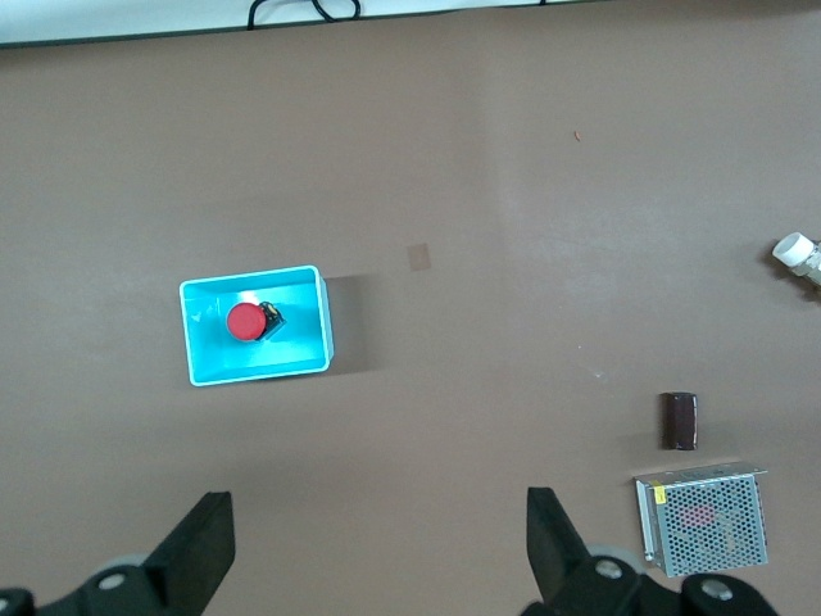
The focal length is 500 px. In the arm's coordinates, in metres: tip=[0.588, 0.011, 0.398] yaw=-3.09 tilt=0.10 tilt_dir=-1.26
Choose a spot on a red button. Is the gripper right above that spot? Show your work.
Red button: pixel (246, 317)
Going straight down, the gripper lands at: (415, 370)
Gap right in the image ~ -0.164 m
Gap up in the image ~ 0.064 m
Image right, in the arm's axes = (cos(yaw), sin(yaw)) = (cos(-3.09), sin(-3.09)) = (-0.999, -0.052)
Image up, in the arm's axes = (-sin(yaw), cos(yaw)) = (0.052, -0.999)
Move = gap right * image right + gap up * image up = -0.164 * (-0.999, -0.052) + 0.064 * (0.052, -0.999) = (0.167, -0.055) m
New position = tip + move = (0.588, 0.011) + (0.167, -0.055) = (0.755, -0.044) m
Distance to move = sqrt(0.167**2 + (-0.055)**2) = 0.176 m
Lined up (within 0.02 m)? 0.176 >= 0.02, so no
